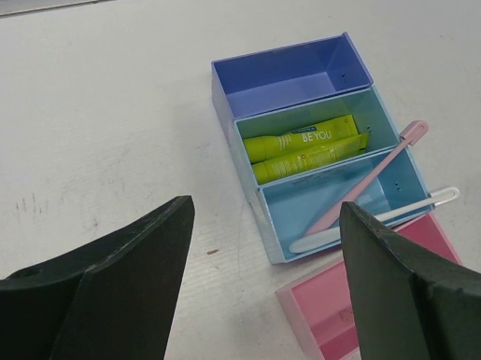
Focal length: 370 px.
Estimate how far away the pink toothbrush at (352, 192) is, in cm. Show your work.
Real size ~ 16.6 cm
Opposite edges: (312, 233), (425, 121)
Apparent size = sqrt((425 - 312)**2 + (233 - 121)**2) = 159 px
Distance = focal length * real size / apparent size = 370 * 16.6 / 159 = 38.6 cm
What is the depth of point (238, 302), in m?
0.377
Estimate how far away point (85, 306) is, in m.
0.069
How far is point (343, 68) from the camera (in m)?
0.453
